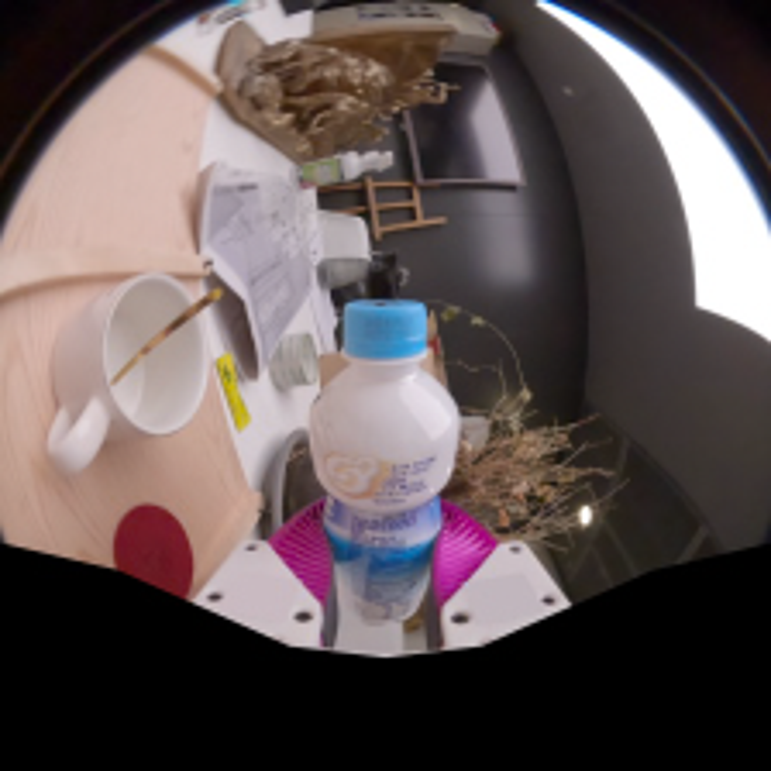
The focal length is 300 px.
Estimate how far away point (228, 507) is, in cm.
26.7
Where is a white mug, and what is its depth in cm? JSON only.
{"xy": [163, 390], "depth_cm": 15.0}
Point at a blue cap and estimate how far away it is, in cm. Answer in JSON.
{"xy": [370, 328], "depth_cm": 8.2}
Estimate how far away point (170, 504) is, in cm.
18.1
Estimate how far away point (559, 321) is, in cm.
233.9
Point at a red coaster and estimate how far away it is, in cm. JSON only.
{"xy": [160, 545], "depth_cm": 15.1}
